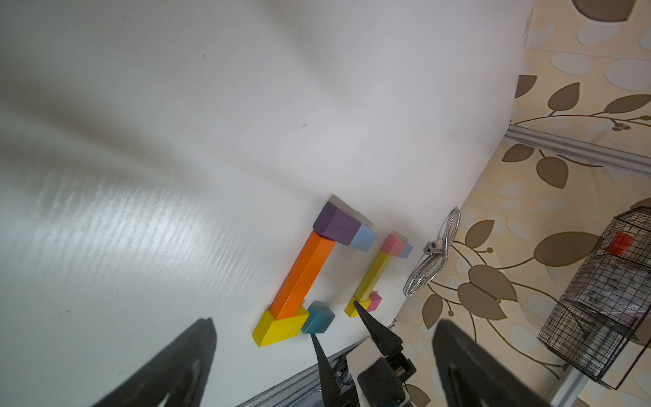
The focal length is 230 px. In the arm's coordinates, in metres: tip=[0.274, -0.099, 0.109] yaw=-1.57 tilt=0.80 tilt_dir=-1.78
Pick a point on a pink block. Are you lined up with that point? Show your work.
Pink block: at (392, 243)
Spot straight below the gripper: (221, 220)
Error right in the picture: about 0.237 m
Error up in the picture: about -0.173 m
Picture right, in the arm's axes = (cos(yaw), sin(yaw)) = (cos(-1.57), sin(-1.57)) = (0.001, -1.000)
Picture up, in the arm's axes = (-sin(yaw), cos(yaw)) = (1.000, 0.001)
Move = error right * picture right + error up * picture up = 0.237 * (0.001, -1.000) + (-0.173) * (1.000, 0.001) = (-0.173, -0.237) m
New position = tip + move = (0.274, -0.099) + (-0.173, -0.237) = (0.101, -0.336) m
Distance to move = sqrt((-0.173)^2 + (-0.237)^2) = 0.293 m
Lined up (within 0.02 m)? 0.293 >= 0.02, so no
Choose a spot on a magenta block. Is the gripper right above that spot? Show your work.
Magenta block: at (375, 301)
Spot straight below the gripper: (221, 220)
Error right in the picture: about 0.217 m
Error up in the picture: about -0.306 m
Picture right, in the arm's axes = (cos(yaw), sin(yaw)) = (cos(-1.57), sin(-1.57)) = (0.001, -1.000)
Picture up, in the arm's axes = (-sin(yaw), cos(yaw)) = (1.000, 0.001)
Move = error right * picture right + error up * picture up = 0.217 * (0.001, -1.000) + (-0.306) * (1.000, 0.001) = (-0.306, -0.217) m
New position = tip + move = (0.274, -0.099) + (-0.306, -0.217) = (-0.032, -0.316) m
Distance to move = sqrt((-0.306)^2 + (-0.217)^2) = 0.375 m
Lined up (within 0.02 m)? 0.375 >= 0.02, so no
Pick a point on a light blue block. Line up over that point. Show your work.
Light blue block: at (365, 238)
Spot straight below the gripper: (221, 220)
Error right in the picture: about 0.148 m
Error up in the picture: about -0.102 m
Picture right, in the arm's axes = (cos(yaw), sin(yaw)) = (cos(-1.57), sin(-1.57)) = (0.001, -1.000)
Picture up, in the arm's axes = (-sin(yaw), cos(yaw)) = (1.000, 0.001)
Move = error right * picture right + error up * picture up = 0.148 * (0.001, -1.000) + (-0.102) * (1.000, 0.001) = (-0.102, -0.148) m
New position = tip + move = (0.274, -0.099) + (-0.102, -0.148) = (0.172, -0.247) m
Distance to move = sqrt((-0.102)^2 + (-0.148)^2) = 0.180 m
Lined up before moving (within 0.02 m)? 0.180 >= 0.02, so no
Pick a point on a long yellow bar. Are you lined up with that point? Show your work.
Long yellow bar: at (374, 275)
Spot straight below the gripper: (221, 220)
Error right in the picture: about 0.194 m
Error up in the picture: about -0.214 m
Picture right, in the arm's axes = (cos(yaw), sin(yaw)) = (cos(-1.57), sin(-1.57)) = (0.001, -1.000)
Picture up, in the arm's axes = (-sin(yaw), cos(yaw)) = (1.000, 0.001)
Move = error right * picture right + error up * picture up = 0.194 * (0.001, -1.000) + (-0.214) * (1.000, 0.001) = (-0.214, -0.194) m
New position = tip + move = (0.274, -0.099) + (-0.214, -0.194) = (0.060, -0.293) m
Distance to move = sqrt((-0.214)^2 + (-0.194)^2) = 0.289 m
Lined up (within 0.02 m)? 0.289 >= 0.02, so no
